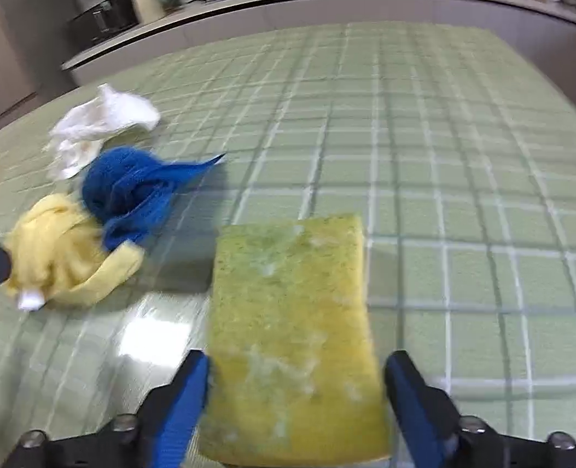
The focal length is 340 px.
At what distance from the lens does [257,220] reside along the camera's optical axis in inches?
7.04

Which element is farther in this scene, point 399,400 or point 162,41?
point 162,41

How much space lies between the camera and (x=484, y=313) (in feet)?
0.393

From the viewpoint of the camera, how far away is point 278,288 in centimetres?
12.1

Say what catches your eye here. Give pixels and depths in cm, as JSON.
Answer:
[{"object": "yellow sponge", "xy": [292, 330], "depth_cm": 11.0}]

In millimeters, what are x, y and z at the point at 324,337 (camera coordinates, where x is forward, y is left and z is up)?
(106, -12, -34)

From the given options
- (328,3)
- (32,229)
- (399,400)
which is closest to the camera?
(399,400)

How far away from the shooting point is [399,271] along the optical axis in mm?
142

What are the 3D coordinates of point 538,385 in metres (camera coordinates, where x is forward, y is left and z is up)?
(0.094, -0.098, -0.056)

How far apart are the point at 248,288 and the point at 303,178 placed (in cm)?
9.2

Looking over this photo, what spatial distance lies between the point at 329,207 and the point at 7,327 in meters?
0.233

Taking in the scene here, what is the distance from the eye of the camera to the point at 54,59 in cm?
157.6

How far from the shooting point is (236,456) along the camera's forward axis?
0.293 ft

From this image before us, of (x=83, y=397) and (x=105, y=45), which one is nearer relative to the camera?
(x=83, y=397)

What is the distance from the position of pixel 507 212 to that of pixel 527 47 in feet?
5.404

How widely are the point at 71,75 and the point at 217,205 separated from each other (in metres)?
2.361

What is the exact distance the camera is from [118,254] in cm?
15.9

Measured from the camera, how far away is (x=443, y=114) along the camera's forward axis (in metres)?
0.219
